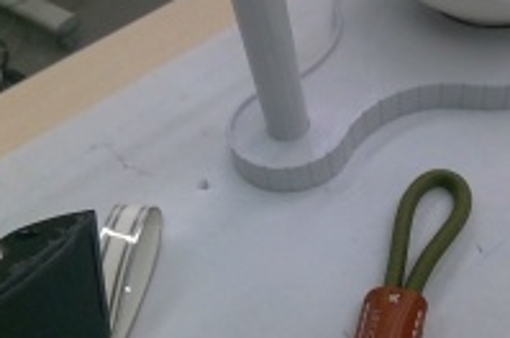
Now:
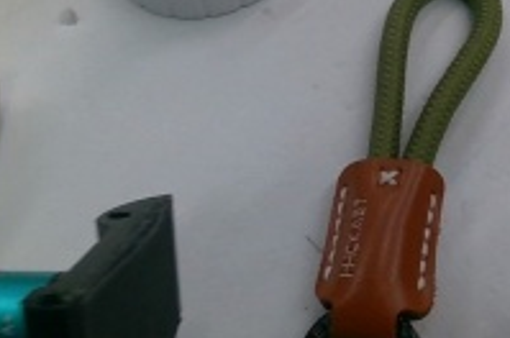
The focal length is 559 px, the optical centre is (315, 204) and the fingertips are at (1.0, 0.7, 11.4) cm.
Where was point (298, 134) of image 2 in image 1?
[342, 268]
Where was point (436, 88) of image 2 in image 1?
[428, 245]
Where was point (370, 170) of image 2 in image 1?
[384, 293]
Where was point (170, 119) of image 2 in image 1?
[264, 254]
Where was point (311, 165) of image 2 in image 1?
[349, 288]
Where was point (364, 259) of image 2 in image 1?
out of view
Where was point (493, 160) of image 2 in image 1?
[461, 292]
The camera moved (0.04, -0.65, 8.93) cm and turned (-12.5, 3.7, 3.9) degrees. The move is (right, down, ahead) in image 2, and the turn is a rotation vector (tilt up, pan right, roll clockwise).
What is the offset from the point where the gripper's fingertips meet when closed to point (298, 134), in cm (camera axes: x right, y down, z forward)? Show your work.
Same point in image 1: (342, 268)
Lens distortion: small
Without the rotation = (342, 268) rotated by (12.5, -3.7, -3.9) degrees = (306, 145)
Disparity in y = 145 − 134 = 11 px
Pixels from centre = 145 − 204 = -59 px
Depth = (focal length × move down − pixels from centre × move ahead) / disparity = (559 × (-0.65) − (-59) × 8.93) / 11 = (-363.35 − (-526.87)) / 11 = 163.52 / 11 = 14.9 cm
Right of the camera = (x − centre x) × depth / focal length = (298 − 315) × 14.9 / 559 = -0.5 cm
Down from the camera = (y − centre y) × depth / focal length = (134 − 204) × 14.9 / 559 = -1.9 cm
Offset = (right, down, depth) − fingertips = (-0.5, -1.9, 14.9) − (1.0, 0.7, 11.4) = (-1.5, -2.6, 3.5) cm
If I closed now, would that point be between the fingertips? no
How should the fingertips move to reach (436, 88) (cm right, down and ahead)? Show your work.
Same point in image 1: (428, 245)
Lens distortion: small
Without the rotation = (428, 245) rotated by (12.5, -3.7, -3.9) degrees = (390, 116)
Disparity in x = 390 − 436 = -46 px
Pixels from centre = 390 − 315 = 75 px
Depth = (focal length × move right − pixels from centre × move ahead) / disparity = (559 × 0.04 − 75 × 8.93) / (-46) = (22.36 − 669.75) / (-46) = -647.39 / (-46) = 14.1 cm
Right of the camera = (x − centre x) × depth / focal length = (436 − 315) × 14.1 / 559 = 3.1 cm
Down from the camera = (y − centre y) × depth / focal length = (88 − 204) × 14.1 / 559 = -2.9 cm
Offset = (right, down, depth) − fingertips = (3.1, -2.9, 14.1) − (1.0, 0.7, 11.4) = (2.1, -3.6, 2.7) cm
If I closed now, would that point be between the fingertips? no
